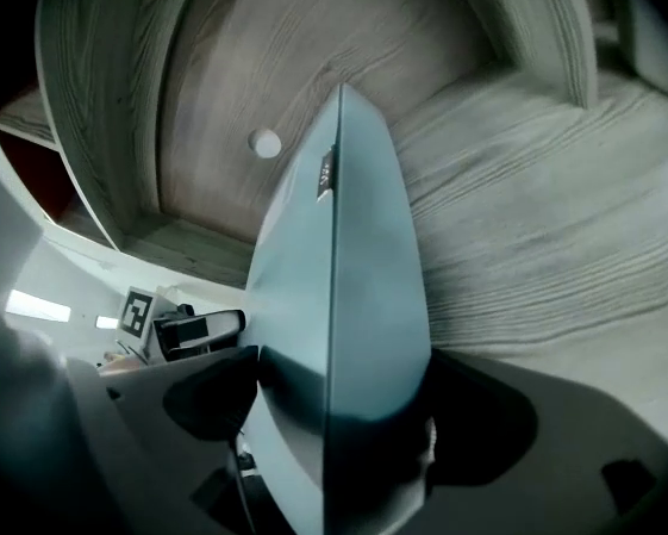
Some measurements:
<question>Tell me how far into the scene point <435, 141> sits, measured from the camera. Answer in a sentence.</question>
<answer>The z-distance from the camera to point <435, 141> is 13.2 cm.</answer>
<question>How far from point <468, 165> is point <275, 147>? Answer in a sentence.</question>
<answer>From point <275, 147> to point <468, 165> it is 23.9 cm.</answer>
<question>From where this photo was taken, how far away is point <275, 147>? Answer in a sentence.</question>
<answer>The estimated depth of point <275, 147> from the camera is 22.3 cm.</answer>
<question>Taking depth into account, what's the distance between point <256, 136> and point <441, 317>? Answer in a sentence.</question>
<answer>The estimated distance from point <441, 317> to point <256, 136> is 29.4 cm.</answer>
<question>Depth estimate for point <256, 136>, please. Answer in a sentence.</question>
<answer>The depth of point <256, 136> is 20.6 cm.</answer>
